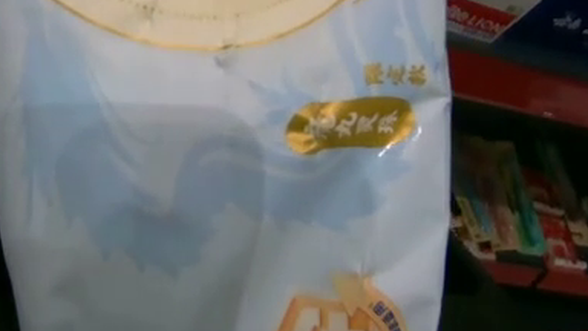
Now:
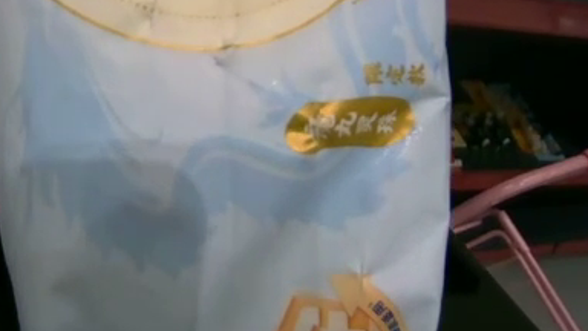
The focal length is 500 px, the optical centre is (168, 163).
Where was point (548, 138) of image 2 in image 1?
out of view
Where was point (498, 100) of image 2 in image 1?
out of view
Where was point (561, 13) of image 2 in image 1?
out of view
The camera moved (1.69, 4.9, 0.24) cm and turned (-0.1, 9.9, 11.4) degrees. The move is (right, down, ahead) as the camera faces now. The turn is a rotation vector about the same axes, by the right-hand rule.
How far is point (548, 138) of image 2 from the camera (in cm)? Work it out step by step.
In image 1: out of view, so can't triangulate
Depth ≈ 108.1 cm
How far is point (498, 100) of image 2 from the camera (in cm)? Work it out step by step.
In image 1: out of view, so can't triangulate
Depth ≈ 111.5 cm
